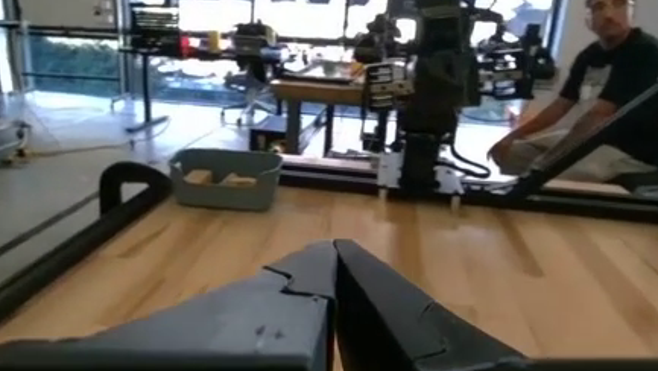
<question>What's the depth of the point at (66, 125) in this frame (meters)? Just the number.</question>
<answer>4.41</answer>
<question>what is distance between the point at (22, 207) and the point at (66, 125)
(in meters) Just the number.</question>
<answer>1.91</answer>
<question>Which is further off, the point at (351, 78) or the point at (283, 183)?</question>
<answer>point at (351, 78)</answer>
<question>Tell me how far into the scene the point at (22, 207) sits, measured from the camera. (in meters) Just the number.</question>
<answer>2.76</answer>
